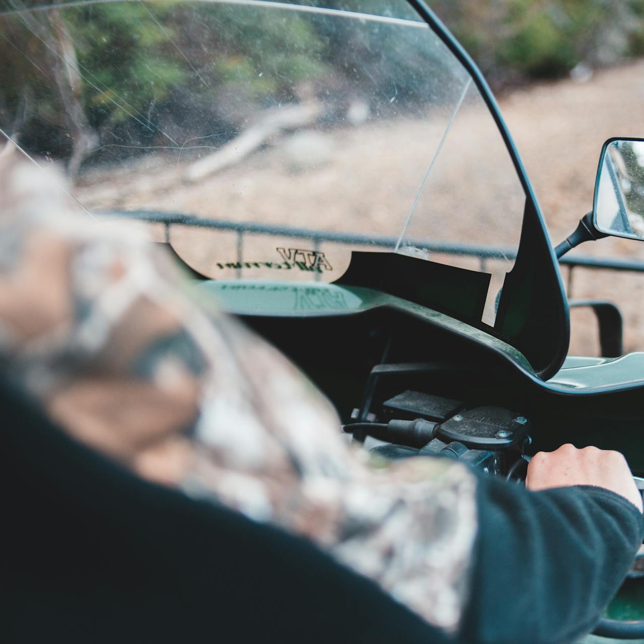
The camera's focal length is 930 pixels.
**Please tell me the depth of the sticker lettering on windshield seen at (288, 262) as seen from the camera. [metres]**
~1.321 metres

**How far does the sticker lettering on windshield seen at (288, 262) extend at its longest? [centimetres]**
~15.8 centimetres

